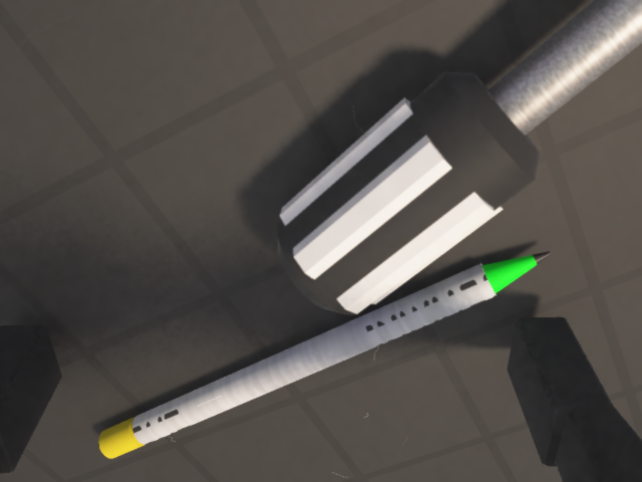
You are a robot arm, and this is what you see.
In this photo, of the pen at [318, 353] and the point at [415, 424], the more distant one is the point at [415, 424].
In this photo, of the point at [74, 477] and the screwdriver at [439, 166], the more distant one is the point at [74, 477].
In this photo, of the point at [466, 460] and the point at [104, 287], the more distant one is the point at [466, 460].
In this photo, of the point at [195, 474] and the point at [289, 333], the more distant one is the point at [195, 474].
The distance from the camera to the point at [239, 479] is 16.2 cm.
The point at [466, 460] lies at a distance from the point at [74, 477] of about 10.4 cm.
